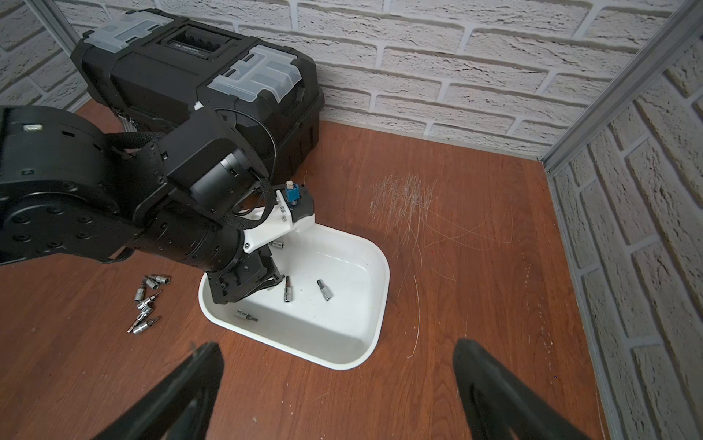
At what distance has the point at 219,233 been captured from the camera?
0.794ft

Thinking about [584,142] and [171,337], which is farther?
[584,142]

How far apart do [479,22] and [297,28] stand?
333 mm

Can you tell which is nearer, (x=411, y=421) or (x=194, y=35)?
(x=411, y=421)

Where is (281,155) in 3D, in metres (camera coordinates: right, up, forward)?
(-0.096, 0.093, 0.407)

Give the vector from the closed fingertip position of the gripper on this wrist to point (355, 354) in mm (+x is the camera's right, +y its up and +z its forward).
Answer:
(21, -115, 223)

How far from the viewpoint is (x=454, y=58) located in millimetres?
465

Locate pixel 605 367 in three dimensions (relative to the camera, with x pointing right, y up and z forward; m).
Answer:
(0.414, -0.218, 0.382)

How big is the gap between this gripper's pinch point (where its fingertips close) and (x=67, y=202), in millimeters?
169

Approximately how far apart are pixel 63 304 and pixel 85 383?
127 millimetres

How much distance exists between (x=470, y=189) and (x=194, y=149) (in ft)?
1.64

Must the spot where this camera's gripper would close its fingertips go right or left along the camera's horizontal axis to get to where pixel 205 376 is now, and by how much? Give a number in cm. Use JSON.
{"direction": "left", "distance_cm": 4.5}

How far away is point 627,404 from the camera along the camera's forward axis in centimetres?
34.7

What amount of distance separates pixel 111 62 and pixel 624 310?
0.87m

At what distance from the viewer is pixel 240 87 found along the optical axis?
0.36 metres

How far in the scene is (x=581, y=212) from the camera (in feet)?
1.56

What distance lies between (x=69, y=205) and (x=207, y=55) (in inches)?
14.48

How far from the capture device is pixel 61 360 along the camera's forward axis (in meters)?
0.34

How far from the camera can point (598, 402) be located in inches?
12.98

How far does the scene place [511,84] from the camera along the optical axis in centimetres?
47.5

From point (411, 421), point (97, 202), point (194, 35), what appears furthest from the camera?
point (194, 35)

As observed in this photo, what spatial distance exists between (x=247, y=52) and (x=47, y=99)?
630mm

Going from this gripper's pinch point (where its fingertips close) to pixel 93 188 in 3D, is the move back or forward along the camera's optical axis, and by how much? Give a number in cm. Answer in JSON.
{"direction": "forward", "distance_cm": 4.7}

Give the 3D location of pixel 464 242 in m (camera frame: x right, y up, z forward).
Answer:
(0.225, -0.044, 0.443)

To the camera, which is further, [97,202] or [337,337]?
[337,337]

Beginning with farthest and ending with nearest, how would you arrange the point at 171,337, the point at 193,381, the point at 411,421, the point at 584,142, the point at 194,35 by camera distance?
the point at 584,142 > the point at 194,35 > the point at 171,337 > the point at 411,421 > the point at 193,381

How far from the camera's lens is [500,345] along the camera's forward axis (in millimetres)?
360
